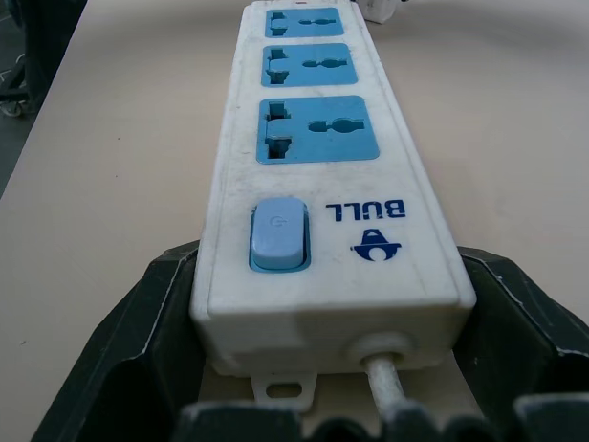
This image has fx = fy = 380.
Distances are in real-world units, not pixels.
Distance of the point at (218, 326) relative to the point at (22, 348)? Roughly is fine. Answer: roughly 6 cm
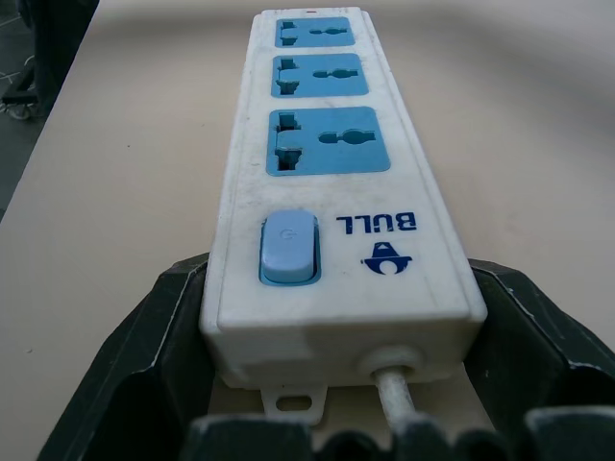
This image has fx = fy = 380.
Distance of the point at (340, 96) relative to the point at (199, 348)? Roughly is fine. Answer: roughly 9 cm
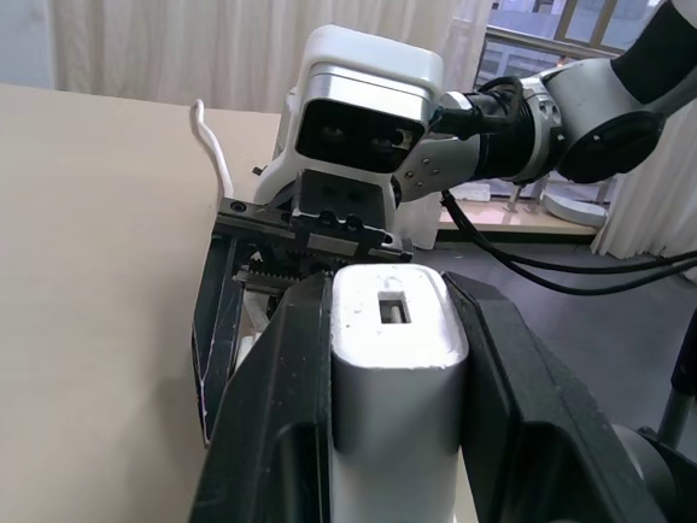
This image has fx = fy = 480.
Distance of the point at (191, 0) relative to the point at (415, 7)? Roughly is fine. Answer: roughly 66 cm
